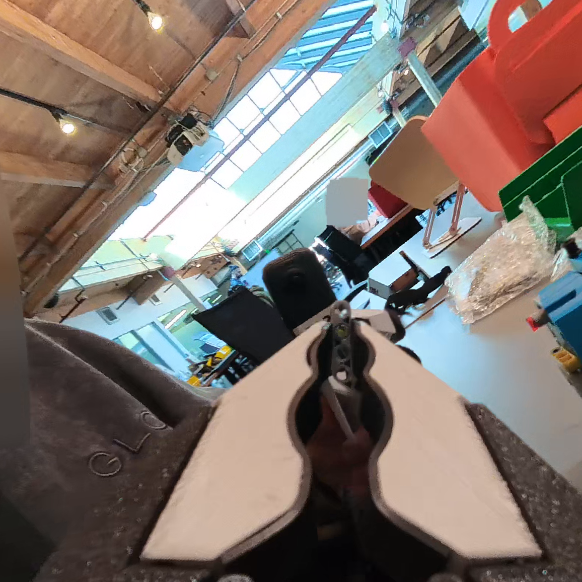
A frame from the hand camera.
> Depth of the spot at pixel <8, 79> from the viewer? Give it in centimetres.
391.3cm
> Next: depth of the spot at pixel <506, 39> minus depth of the spot at pixel <278, 503>. Give it in centimetres.
57.6cm
> How far off is the spot at pixel <58, 490> from whoever took this picture? Give it in centimetres.
25.4cm
> What depth would a depth sensor at the camera report for the spot at pixel <260, 290>? Give it in centimetres.
423.7cm
> So how much further back is the spot at pixel <493, 56> than the spot at pixel <342, 553>, then? Give it in centimetres.
39.2cm
